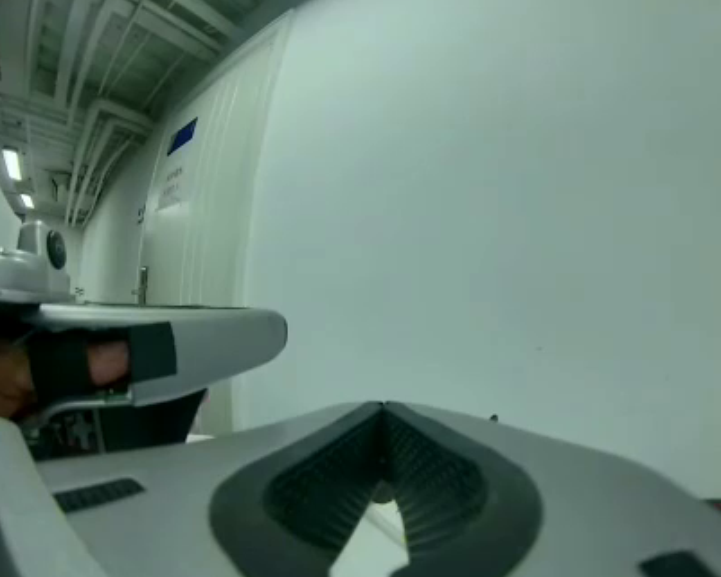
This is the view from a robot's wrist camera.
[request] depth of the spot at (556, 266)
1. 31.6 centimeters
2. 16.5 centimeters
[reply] 1. 31.6 centimeters
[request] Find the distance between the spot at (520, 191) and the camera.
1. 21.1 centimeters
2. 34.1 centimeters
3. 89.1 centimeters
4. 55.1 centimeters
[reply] 2. 34.1 centimeters
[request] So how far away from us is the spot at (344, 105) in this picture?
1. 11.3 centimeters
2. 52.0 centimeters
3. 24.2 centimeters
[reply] 2. 52.0 centimeters
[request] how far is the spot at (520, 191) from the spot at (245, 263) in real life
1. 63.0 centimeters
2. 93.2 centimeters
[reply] 1. 63.0 centimeters
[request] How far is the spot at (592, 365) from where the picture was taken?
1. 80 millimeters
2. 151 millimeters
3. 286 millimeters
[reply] 3. 286 millimeters
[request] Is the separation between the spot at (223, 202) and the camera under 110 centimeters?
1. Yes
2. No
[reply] 1. Yes
